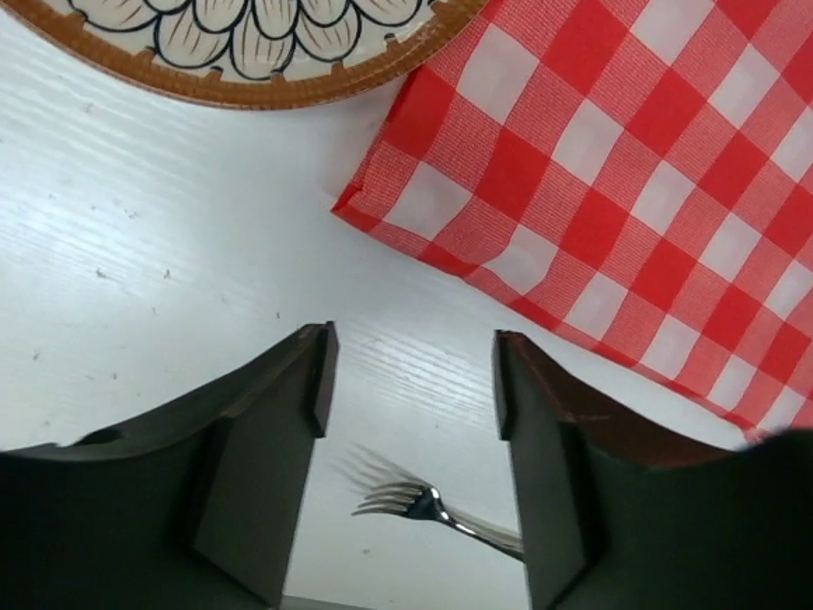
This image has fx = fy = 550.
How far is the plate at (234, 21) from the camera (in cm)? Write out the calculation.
Physical size: about 14.2 cm
Opposite edges: (28, 23), (466, 23)
Size in pixels = 466 - 28 = 438 px
Distance from the camera = focal length * physical size / size in pixels = 550 * 14.2 / 438 = 17.8 cm
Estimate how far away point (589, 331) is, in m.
0.293
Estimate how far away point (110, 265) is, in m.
0.232
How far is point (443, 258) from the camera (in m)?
0.258
